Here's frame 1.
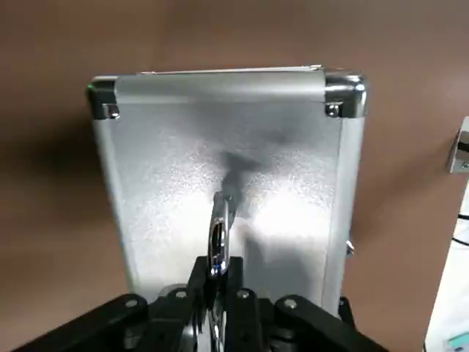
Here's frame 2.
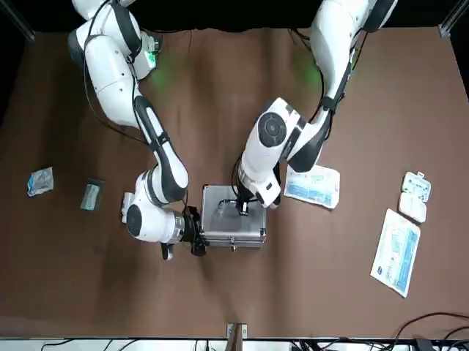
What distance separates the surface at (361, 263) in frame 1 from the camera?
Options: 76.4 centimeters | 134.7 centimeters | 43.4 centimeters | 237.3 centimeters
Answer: 43.4 centimeters
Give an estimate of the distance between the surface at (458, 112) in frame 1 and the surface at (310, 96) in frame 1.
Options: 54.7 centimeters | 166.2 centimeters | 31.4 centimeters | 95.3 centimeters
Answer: 31.4 centimeters
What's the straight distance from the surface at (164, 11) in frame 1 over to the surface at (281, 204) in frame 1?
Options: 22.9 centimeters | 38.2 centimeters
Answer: 22.9 centimeters
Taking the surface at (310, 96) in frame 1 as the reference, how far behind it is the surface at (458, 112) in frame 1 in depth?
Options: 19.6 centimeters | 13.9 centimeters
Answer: 19.6 centimeters
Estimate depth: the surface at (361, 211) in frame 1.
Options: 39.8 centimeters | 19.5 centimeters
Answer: 39.8 centimeters
